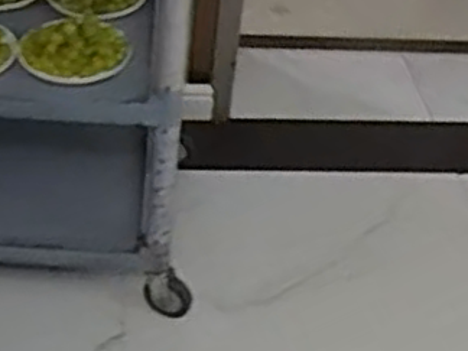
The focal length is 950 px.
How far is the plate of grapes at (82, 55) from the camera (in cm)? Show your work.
Endpoints: (17, 51), (133, 51)
True size ≈ 20.2 cm
Apparent size = 133 - 17 = 116 px
Depth = focal length · true size / apparent size = 950 · 20.2 / 116 = 165.4 cm
